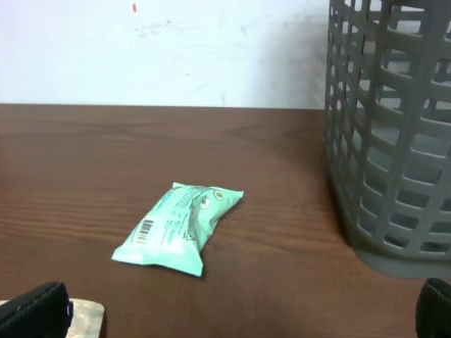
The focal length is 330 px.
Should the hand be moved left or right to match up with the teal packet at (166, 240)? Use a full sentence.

The lateral correction needed for the teal packet at (166, 240) is to the left.

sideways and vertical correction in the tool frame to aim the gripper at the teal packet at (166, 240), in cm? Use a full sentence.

The alignment correction needed for the teal packet at (166, 240) in gripper coordinates is 5.2 centimetres to the left and 10.1 centimetres down.

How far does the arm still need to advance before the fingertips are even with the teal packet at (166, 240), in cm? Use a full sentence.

The along-axis distance from the fingertips to the teal packet at (166, 240) works out to 17.1 centimetres.

